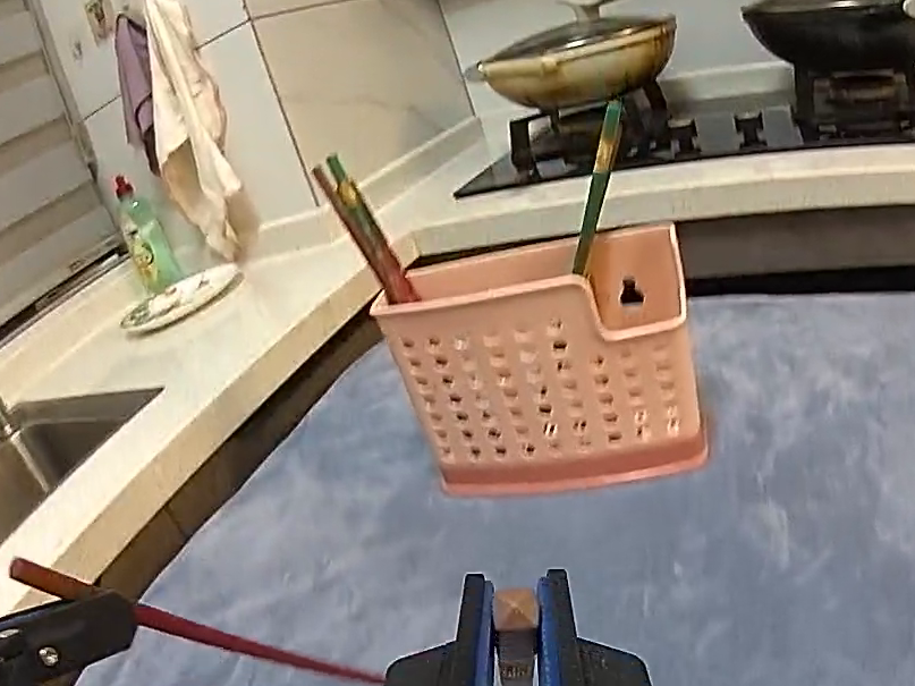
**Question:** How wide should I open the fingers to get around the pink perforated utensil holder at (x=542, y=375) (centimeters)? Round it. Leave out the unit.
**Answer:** 18

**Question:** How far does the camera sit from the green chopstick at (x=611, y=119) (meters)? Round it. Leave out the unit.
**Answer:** 0.36

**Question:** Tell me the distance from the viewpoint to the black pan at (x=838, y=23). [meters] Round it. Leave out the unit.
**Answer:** 0.73

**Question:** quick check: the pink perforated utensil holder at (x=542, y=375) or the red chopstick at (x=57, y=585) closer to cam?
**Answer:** red chopstick

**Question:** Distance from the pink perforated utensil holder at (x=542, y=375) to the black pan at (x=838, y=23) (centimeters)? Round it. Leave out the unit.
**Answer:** 70

